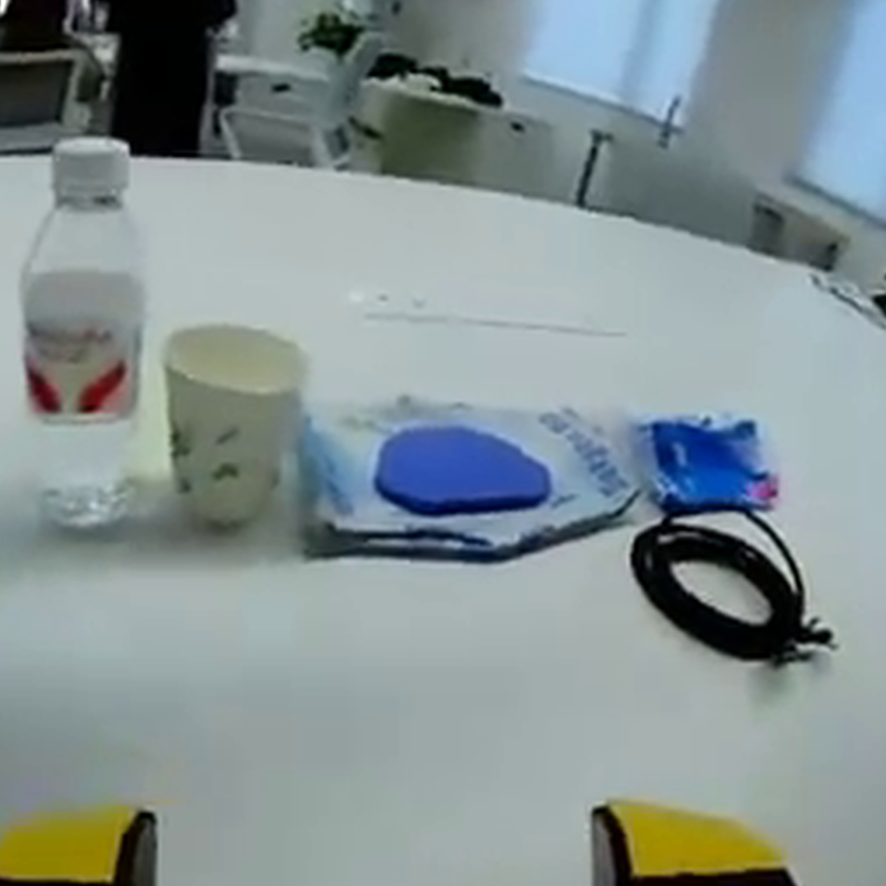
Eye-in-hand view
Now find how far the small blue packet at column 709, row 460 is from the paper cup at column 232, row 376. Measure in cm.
Roughly 35.1cm.

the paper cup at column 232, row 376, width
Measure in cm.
Roughly 5.7cm.

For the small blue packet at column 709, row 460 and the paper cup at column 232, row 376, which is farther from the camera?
The small blue packet.

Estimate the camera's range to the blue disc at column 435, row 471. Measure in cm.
Roughly 41.2cm.

